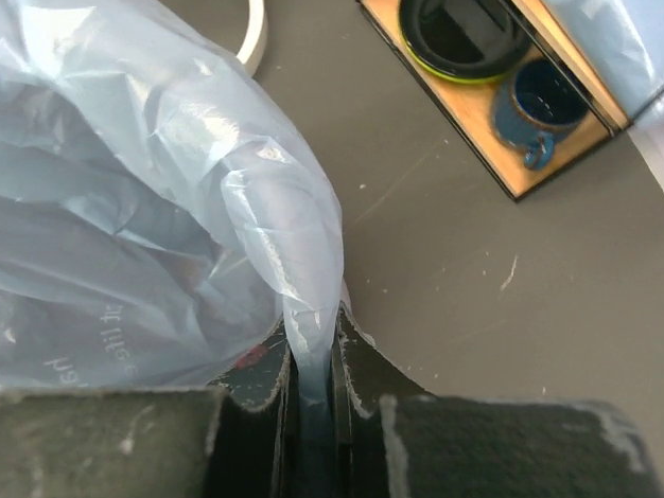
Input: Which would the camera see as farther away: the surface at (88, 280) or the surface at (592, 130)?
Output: That's the surface at (592, 130).
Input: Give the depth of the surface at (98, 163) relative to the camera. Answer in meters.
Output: Somewhere near 0.209 m.
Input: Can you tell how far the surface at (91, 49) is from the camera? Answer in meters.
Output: 0.124 m.
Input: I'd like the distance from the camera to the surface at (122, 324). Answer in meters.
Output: Roughly 0.243 m from the viewpoint.
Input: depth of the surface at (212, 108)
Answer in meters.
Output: The surface at (212, 108) sits about 0.117 m away.
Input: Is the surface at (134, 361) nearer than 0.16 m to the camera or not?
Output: no
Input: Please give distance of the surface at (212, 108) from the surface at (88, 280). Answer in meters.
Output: Roughly 0.167 m.
